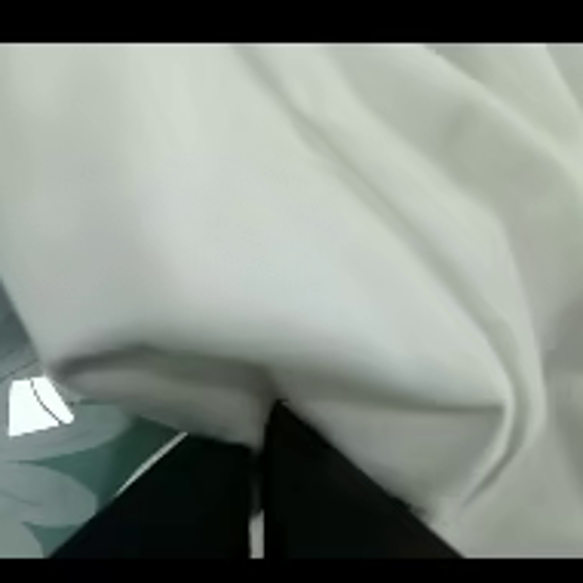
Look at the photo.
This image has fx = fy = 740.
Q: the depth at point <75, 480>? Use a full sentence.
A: Point <75, 480> is at a depth of 17.9 cm.
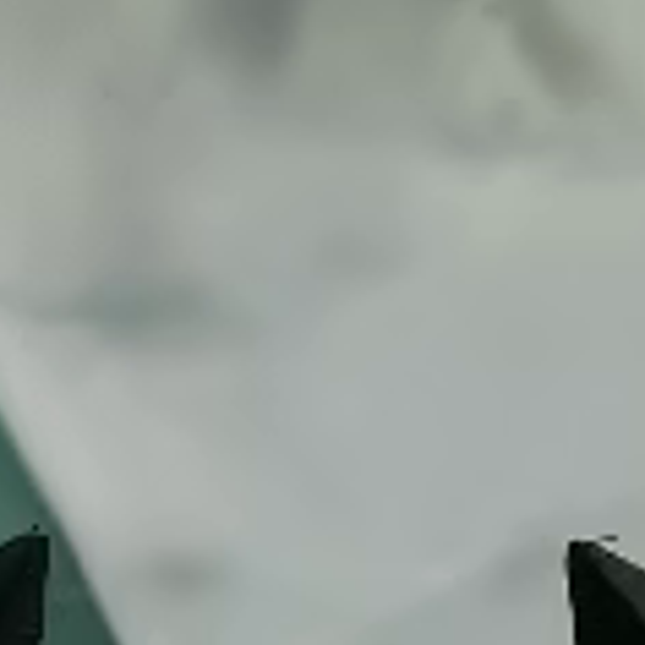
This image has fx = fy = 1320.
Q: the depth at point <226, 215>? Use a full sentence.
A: Point <226, 215> is at a depth of 19.3 cm.
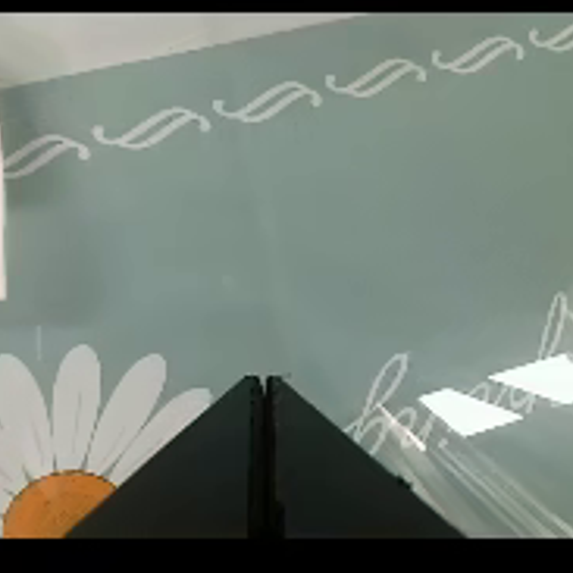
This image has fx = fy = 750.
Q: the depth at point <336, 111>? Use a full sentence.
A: Point <336, 111> is at a depth of 23.0 cm.
